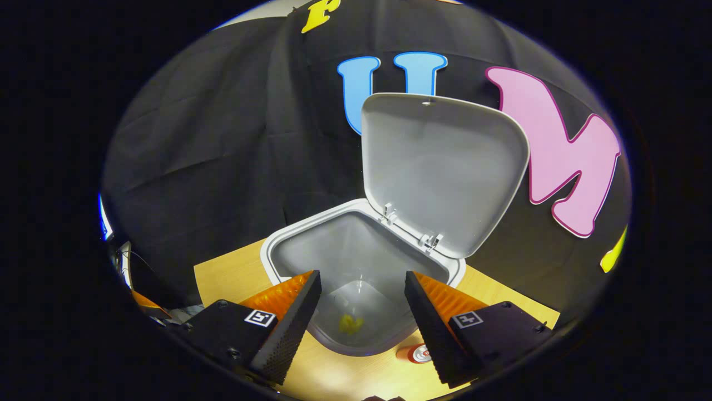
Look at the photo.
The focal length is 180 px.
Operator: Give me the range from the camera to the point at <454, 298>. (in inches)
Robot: 3.5 inches.
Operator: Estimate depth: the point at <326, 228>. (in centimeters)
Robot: 26.9 centimeters.
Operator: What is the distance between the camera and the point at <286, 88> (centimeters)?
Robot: 43.9 centimeters.
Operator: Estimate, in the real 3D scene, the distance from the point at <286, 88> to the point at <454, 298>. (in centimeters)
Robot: 70.2 centimeters.
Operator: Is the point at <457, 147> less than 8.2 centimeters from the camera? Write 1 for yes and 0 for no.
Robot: 0
